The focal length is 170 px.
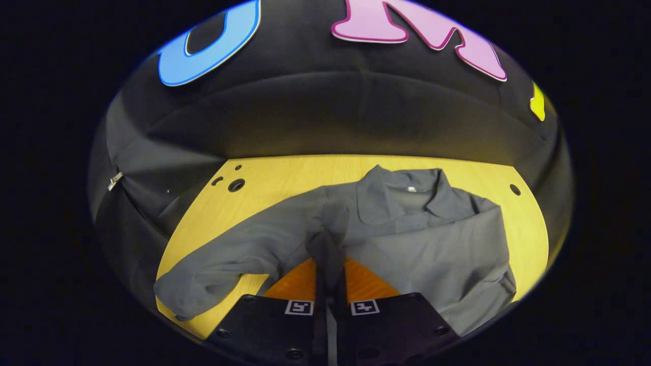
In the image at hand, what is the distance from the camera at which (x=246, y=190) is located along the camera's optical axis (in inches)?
14.98

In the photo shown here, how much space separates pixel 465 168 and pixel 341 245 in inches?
16.97

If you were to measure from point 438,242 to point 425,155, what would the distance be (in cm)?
27.7

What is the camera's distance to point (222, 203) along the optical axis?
0.358 m

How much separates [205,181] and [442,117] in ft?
2.282

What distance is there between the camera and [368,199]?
308mm

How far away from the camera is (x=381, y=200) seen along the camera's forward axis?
298 mm

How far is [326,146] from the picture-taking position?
402 mm

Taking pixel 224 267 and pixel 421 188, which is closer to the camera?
pixel 224 267

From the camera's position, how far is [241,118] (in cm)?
31.1

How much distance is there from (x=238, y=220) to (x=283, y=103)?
29.1 cm

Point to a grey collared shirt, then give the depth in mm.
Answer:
(407, 239), 225 mm

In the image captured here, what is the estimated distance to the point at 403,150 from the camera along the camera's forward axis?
1.235 feet

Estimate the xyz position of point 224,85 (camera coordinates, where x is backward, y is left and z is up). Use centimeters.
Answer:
(-21.7, 20.8, 23.5)

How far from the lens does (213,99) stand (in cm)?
24.7

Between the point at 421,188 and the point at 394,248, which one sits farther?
the point at 421,188

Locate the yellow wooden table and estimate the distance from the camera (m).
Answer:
(285, 175), 0.404 m

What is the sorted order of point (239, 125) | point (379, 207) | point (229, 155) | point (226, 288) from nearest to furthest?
point (226, 288) < point (379, 207) < point (239, 125) < point (229, 155)

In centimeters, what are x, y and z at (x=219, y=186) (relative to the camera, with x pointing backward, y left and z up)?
(-41.0, 31.8, 0.1)
